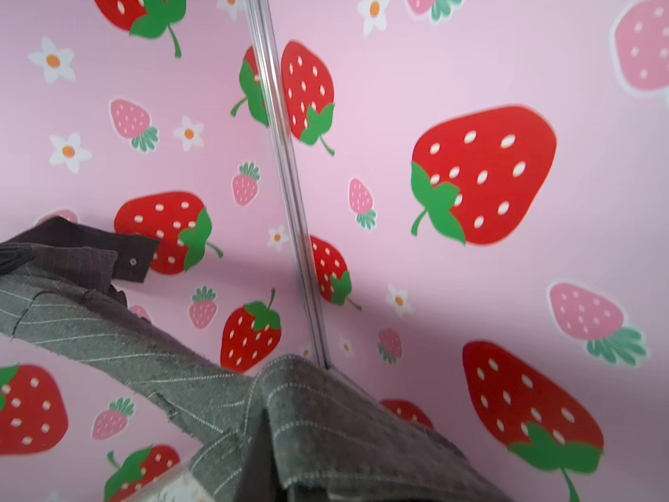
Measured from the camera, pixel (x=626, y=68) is 12.5 inches away.
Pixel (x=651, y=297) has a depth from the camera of 14.2 inches.
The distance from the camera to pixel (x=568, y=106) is 14.0 inches.
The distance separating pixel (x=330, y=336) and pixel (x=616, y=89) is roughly 28.1 inches.
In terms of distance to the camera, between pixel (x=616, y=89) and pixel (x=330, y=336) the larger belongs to pixel (x=330, y=336).
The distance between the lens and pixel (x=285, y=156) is 28.7 inches.
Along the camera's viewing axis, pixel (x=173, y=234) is 24.1 inches out.
